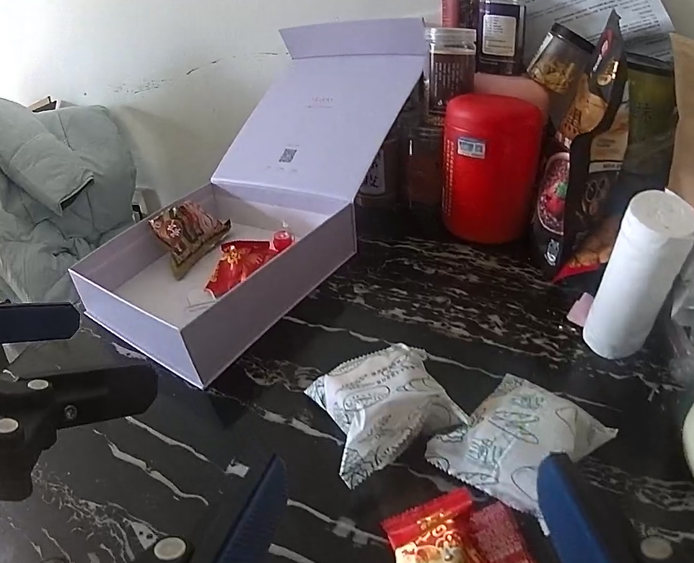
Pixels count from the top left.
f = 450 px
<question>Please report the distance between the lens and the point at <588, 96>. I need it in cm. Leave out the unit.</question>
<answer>32.4</answer>
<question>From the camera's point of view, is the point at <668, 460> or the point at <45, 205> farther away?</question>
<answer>point at <45, 205></answer>
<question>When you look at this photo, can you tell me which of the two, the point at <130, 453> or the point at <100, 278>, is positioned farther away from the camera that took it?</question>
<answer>point at <100, 278></answer>
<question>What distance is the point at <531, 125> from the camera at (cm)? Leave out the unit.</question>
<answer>40.0</answer>
